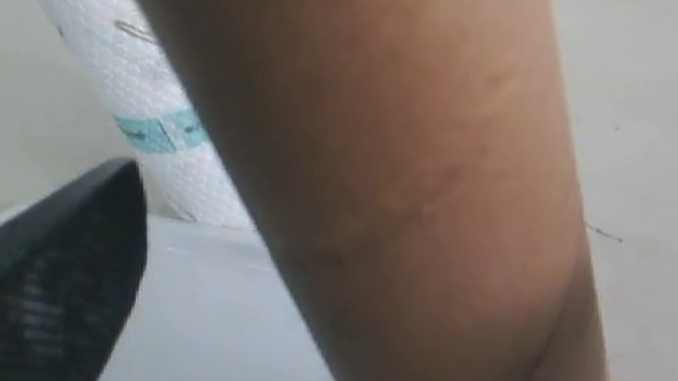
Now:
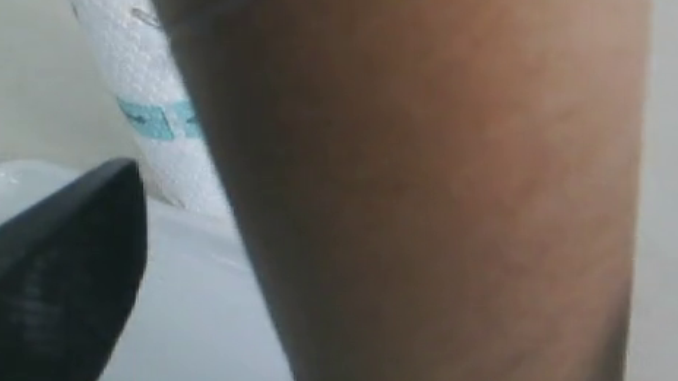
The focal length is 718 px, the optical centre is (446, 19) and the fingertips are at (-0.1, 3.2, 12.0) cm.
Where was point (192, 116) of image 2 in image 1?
[190, 121]
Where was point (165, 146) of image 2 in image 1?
[168, 159]
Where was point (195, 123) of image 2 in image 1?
[196, 130]
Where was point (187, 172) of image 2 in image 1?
[194, 183]
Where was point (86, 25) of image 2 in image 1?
[73, 45]
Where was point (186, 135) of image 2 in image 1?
[187, 144]
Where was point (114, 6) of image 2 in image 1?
[98, 21]
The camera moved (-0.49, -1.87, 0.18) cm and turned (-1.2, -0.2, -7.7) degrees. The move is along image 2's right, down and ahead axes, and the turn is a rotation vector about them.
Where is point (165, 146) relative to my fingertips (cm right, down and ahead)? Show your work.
Match in image 1: (168, 159)
Lens distortion: small
Corrected for the turn = (168, 159) rotated by (1.2, 0.2, 7.7) degrees = (157, 105)
Parallax in y = 105 - 146 = -41 px
Pixels from centre = 105 - 19 = 86 px
Depth = (focal length * move down - pixels from centre * move ahead) / parallax = (718 * (-1.87) - 86 * 0.18) / (-41) = (-1342.66 - 15.48) / (-41) = -1358.14 / (-41) = 33.1 cm
Right of the camera = (x - centre x) * depth / focal length = (165 - 446) * 33.1 / 718 = -13.0 cm
Down from the camera = (y - centre y) * depth / focal length = (146 - 19) * 33.1 / 718 = 5.9 cm
From the fingertips = (right, down, depth) - fingertips = (-13.0, 5.9, 33.1) - (-0.1, 3.2, 12.0) = (-12.9, 2.7, 21.1) cm
Between the fingers? no
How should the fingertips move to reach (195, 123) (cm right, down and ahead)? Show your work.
Match in image 1: (196, 130)
Lens distortion: small
Corrected for the turn = (196, 130) rotated by (1.2, 0.2, 7.7) degrees = (188, 80)
Parallax in y = 80 - 123 = -43 px
Pixels from centre = 80 - 19 = 61 px
Depth = (focal length * move down - pixels from centre * move ahead) / parallax = (718 * (-1.87) - 61 * 0.18) / (-43) = (-1342.66 - 10.98) / (-43) = -1353.64 / (-43) = 31.5 cm
Right of the camera = (x - centre x) * depth / focal length = (195 - 446) * 31.5 / 718 = -11.0 cm
Down from the camera = (y - centre y) * depth / focal length = (123 - 19) * 31.5 / 718 = 4.6 cm
From the fingertips = (right, down, depth) - fingertips = (-11.0, 4.6, 31.5) - (-0.1, 3.2, 12.0) = (-10.9, 1.4, 19.5) cm
Between the fingers? no
